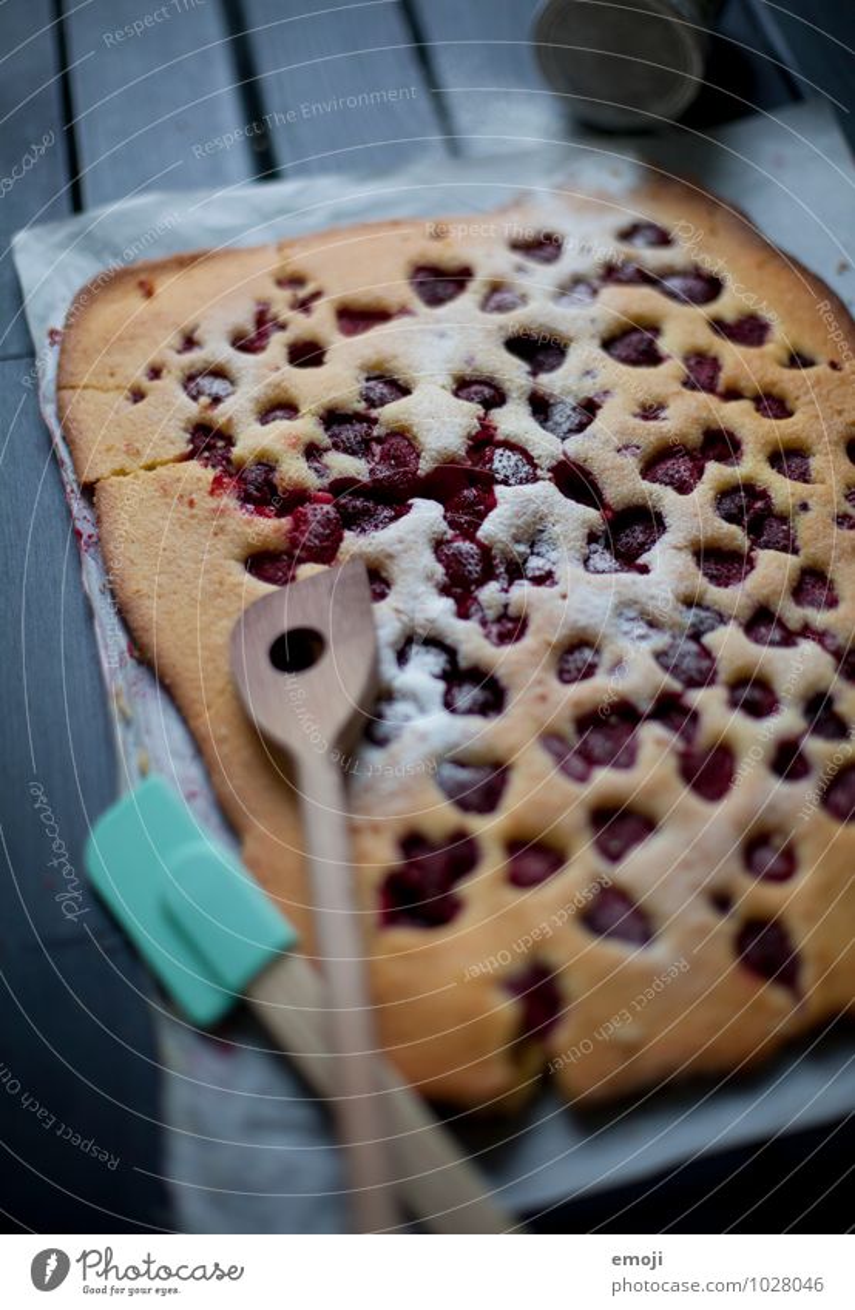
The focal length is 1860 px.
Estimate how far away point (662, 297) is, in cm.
84.9
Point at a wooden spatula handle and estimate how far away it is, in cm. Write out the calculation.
Position in the image: (346, 994)
Opposite edges: (318, 753), (378, 1230)
Size in the image = √((378 - 318)² + (1230 - 753)²) = 481 px
True size ≈ 17.9 cm
Distance from the camera = focal length × true size / size in the image = 1860 × 17.9 / 481 = 69.2 cm
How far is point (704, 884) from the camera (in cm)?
71.6
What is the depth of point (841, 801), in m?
0.734
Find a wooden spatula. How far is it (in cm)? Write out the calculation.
Position in the image: (320, 733)
Opposite edges: (301, 585), (371, 1228)
Size in the image = √((371 - 301)² + (1228 - 585)²) = 647 px
True size ≈ 25.2 cm
Distance from the camera = focal length × true size / size in the image = 1860 × 25.2 / 647 = 72.4 cm
